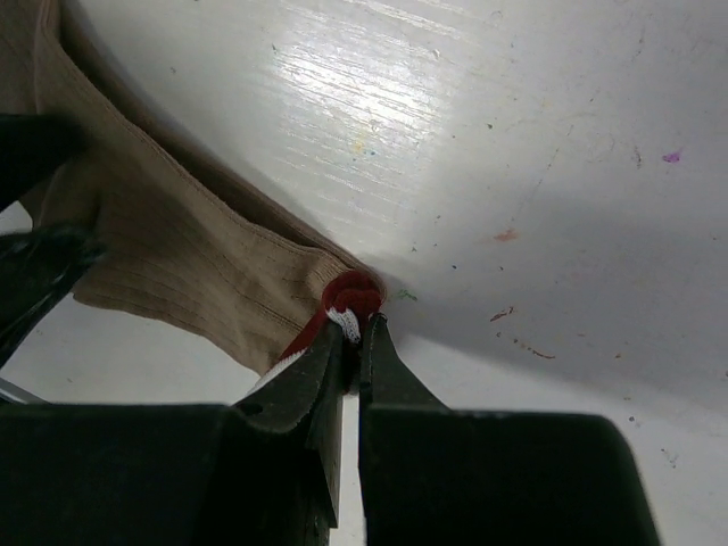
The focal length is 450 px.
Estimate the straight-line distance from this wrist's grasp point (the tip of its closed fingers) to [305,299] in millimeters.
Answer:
21

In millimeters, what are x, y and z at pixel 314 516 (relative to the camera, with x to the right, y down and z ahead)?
(-9, 39, 69)

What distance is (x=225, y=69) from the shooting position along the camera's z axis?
0.123m

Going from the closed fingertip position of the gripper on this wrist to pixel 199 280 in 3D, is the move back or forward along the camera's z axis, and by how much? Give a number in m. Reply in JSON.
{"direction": "forward", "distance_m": 0.019}

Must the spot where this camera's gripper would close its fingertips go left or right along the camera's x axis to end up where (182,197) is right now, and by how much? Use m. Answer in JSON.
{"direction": "left", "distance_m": 0.059}

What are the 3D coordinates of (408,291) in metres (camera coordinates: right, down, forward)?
(0.011, 0.007, 0.144)

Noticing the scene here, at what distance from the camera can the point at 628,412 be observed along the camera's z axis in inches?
5.55

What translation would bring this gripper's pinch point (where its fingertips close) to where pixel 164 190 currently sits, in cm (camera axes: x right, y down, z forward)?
(-6.6, -4.6, 0.2)

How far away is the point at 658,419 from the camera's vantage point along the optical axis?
138 millimetres

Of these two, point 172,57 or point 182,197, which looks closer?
point 172,57

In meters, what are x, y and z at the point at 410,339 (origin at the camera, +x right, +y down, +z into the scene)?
(0.013, 0.024, 0.156)

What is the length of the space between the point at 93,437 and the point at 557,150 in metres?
0.106

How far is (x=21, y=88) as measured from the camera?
149 mm

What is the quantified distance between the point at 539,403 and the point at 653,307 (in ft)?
0.168

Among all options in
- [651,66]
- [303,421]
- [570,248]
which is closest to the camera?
[303,421]

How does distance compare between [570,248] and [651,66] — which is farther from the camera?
[570,248]

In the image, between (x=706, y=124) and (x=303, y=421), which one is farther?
(x=706, y=124)

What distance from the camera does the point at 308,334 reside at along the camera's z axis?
0.145 metres

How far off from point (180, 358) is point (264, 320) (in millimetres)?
76

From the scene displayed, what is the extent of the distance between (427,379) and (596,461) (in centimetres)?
13.5

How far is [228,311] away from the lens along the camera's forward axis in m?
0.170

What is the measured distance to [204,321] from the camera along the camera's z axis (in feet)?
0.596

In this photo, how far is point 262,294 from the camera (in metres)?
0.160

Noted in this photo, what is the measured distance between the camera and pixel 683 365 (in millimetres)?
125

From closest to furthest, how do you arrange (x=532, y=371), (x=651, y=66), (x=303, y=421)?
(x=303, y=421)
(x=651, y=66)
(x=532, y=371)

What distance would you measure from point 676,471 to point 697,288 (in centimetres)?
7.4

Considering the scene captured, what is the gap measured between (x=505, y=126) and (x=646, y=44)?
31mm
